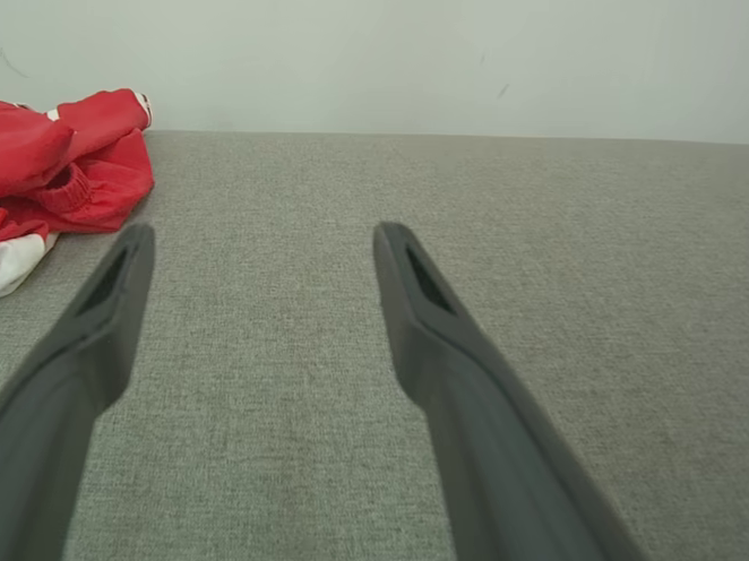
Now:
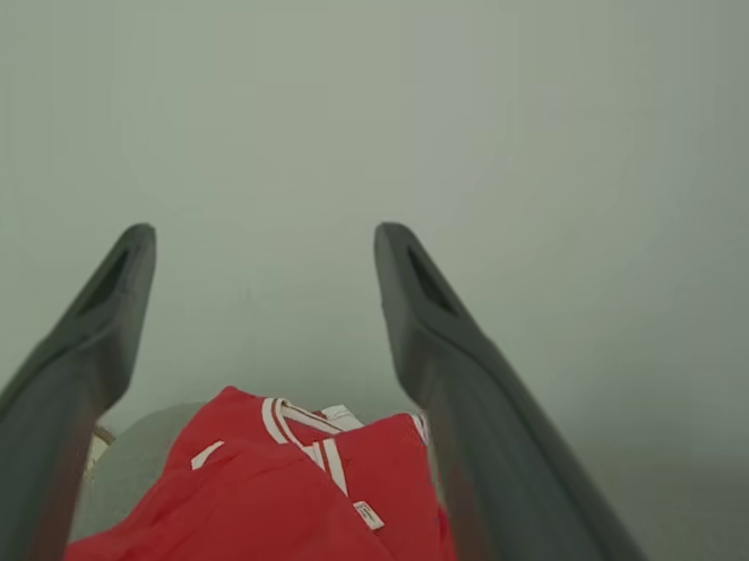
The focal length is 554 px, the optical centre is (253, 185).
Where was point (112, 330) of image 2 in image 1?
on the gripper
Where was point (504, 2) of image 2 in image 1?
out of view
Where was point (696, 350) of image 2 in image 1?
[388, 52]
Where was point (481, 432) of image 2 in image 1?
on the gripper
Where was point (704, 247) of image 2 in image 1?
out of view
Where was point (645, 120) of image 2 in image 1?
out of view
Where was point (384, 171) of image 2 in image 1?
out of view
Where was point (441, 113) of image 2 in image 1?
out of view
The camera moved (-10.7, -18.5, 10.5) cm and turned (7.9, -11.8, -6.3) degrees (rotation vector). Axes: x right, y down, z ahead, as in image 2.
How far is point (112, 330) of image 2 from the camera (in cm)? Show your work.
Match in image 1: it moves with the camera, so can't triangulate
Depth ≈ 8.3 cm
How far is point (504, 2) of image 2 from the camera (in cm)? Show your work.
Match in image 1: out of view, so can't triangulate
Depth ≈ 43.1 cm
